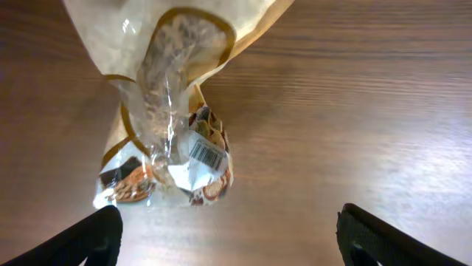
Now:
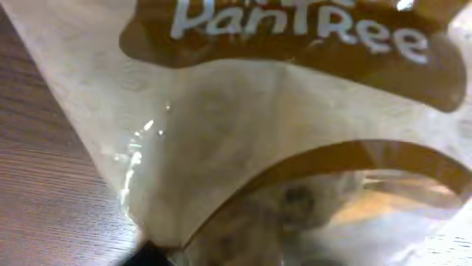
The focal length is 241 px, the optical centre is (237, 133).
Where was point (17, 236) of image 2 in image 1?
[63, 130]
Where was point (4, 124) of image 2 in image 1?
[55, 48]
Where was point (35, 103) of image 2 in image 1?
[74, 32]
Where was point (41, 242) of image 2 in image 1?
[78, 133]
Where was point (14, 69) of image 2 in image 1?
[62, 11]
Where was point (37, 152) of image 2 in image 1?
[76, 65]
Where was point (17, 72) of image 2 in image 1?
[64, 13]
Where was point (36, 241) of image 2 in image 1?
[75, 132]
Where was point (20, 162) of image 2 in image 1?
[65, 73]
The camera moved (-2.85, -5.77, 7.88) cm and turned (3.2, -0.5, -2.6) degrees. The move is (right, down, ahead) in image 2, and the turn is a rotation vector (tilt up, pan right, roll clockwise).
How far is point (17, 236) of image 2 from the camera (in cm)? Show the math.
Same point in image 1: (63, 130)
Lens distortion: small
Corrected for the turn = (63, 130) rotated by (-3.2, 0.5, 2.6) degrees = (66, 136)
Shift in y = 136 − 236 = -100 px
Pixels from centre = 136 − 133 = 3 px
Depth = (focal length × move down − pixels from centre × move ahead) / shift = (241 × (-5.77) − 3 × 7.88) / (-100) = (-1390.57 − 23.64) / (-100) = -1414.21 / (-100) = 14.1 cm
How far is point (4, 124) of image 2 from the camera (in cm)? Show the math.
Same point in image 1: (55, 48)
Lens distortion: small
Corrected for the turn = (55, 48) rotated by (-3.2, 0.5, 2.6) degrees = (65, 55)
Shift in y = 55 − 124 = -69 px
Pixels from centre = 55 − 133 = -78 px
Depth = (focal length × move down − pixels from centre × move ahead) / shift = (241 × (-5.77) − (-78) × 7.88) / (-69) = (-1390.57 − (-614.64)) / (-69) = -775.93 / (-69) = 11.2 cm
